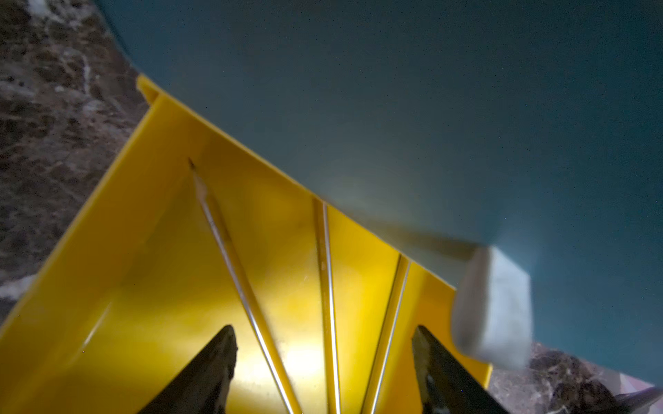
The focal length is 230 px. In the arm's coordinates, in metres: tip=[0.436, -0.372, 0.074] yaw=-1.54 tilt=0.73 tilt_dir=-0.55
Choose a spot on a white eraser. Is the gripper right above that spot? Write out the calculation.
White eraser: pixel (491, 312)
Spot straight below the gripper: (285, 305)
Offset right in the picture: about 0.008 m
Offset up in the picture: about 0.024 m, ignoring height (the point only appears below the landing spot because of the viewpoint)
Picture right, in the arm's axes = (cos(yaw), sin(yaw)) = (cos(-1.54), sin(-1.54)) = (0.031, -1.000)
Picture up, in the arm's axes = (-sin(yaw), cos(yaw)) = (1.000, 0.031)
Move = offset right * picture right + offset up * picture up = 0.008 * (0.031, -1.000) + 0.024 * (1.000, 0.031) = (0.024, -0.007) m
Target = tip + move = (0.436, -0.372) + (0.024, -0.007) = (0.460, -0.379) m
Distance to move = sqrt(0.024^2 + (-0.007)^2) = 0.025 m
Lined up (within 0.02 m)? 0.025 >= 0.02, so no
